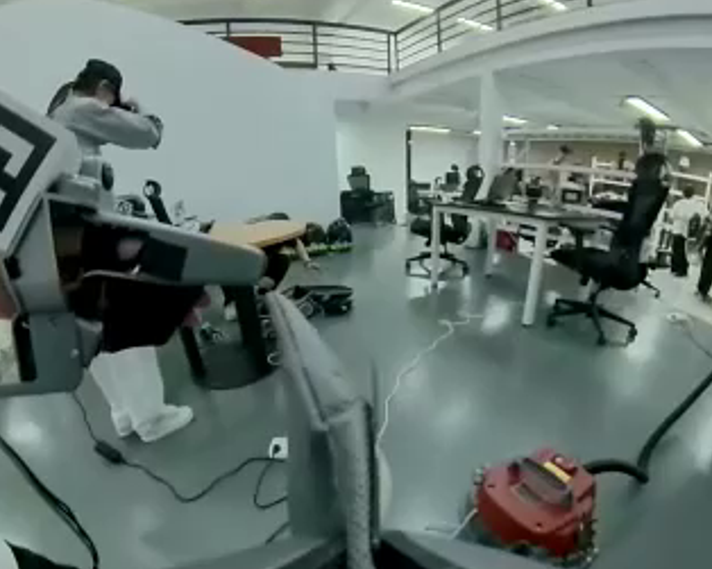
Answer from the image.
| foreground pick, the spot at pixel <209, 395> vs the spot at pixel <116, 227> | spot at pixel <116, 227> |
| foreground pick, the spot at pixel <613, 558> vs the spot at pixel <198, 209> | spot at pixel <613, 558> |
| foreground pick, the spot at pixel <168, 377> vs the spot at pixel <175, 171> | spot at pixel <168, 377> |
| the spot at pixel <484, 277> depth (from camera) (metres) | 3.4 |
